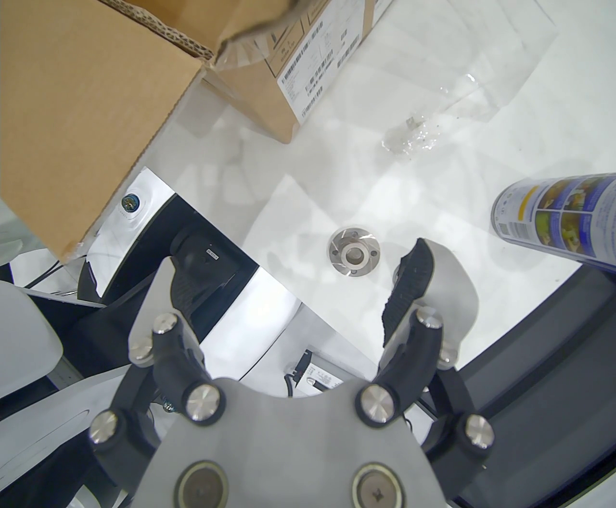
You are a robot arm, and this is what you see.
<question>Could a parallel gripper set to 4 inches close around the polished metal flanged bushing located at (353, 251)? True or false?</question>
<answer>True.</answer>
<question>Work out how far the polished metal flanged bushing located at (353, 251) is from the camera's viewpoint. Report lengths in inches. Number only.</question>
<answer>9.9</answer>
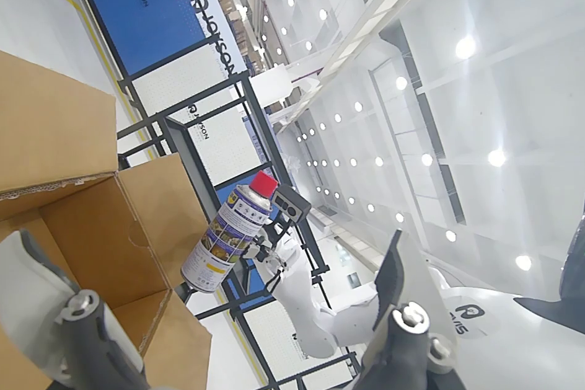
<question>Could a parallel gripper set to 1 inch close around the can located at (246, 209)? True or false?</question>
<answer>False.</answer>
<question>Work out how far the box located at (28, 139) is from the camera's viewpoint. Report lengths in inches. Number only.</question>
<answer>11.2</answer>
